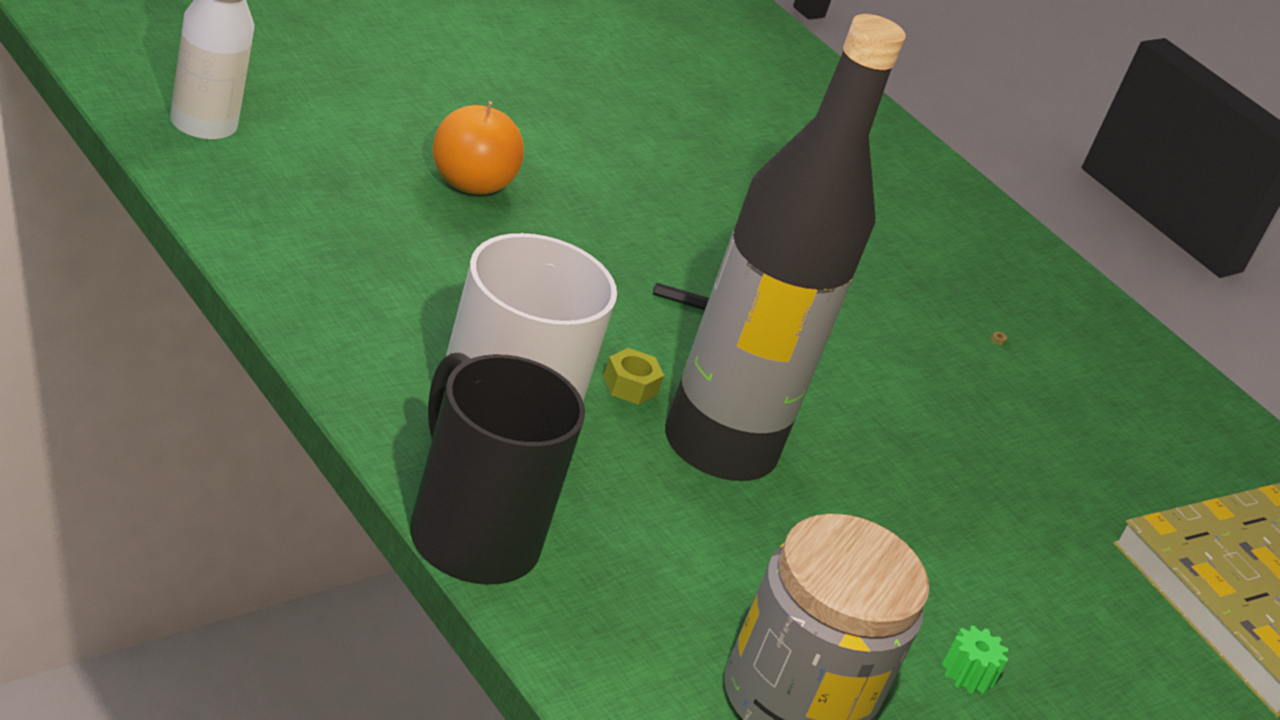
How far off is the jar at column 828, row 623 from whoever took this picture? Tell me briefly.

Maybe 97.6 cm.

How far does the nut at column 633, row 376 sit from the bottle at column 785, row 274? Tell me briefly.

About 16.1 cm.

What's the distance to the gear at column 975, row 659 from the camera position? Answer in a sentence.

The depth is 109.3 cm.

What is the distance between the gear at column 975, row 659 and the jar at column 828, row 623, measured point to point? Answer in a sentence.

That's roughly 15.5 cm.

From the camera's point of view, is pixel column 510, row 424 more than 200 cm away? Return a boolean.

false

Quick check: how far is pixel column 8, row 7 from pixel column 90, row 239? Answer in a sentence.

My estimate is 26.1 cm.

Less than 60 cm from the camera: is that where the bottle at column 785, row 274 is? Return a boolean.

false

